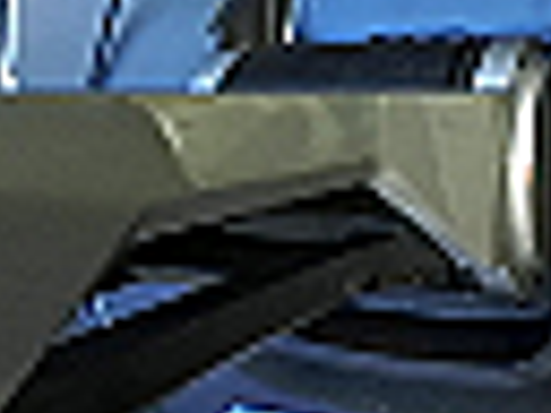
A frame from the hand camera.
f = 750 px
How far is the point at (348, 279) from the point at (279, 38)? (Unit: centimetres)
Roughly 26.0 cm
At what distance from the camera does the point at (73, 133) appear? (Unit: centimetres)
Roughly 14.0 cm
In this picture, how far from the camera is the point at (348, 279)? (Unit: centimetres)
Roughly 25.8 cm
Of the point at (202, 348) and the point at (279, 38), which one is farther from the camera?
The point at (279, 38)
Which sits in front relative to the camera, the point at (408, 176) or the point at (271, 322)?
The point at (271, 322)
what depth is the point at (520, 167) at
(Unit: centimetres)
Roughly 32.2 cm
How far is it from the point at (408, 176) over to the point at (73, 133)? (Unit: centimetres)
Roughly 15.1 cm
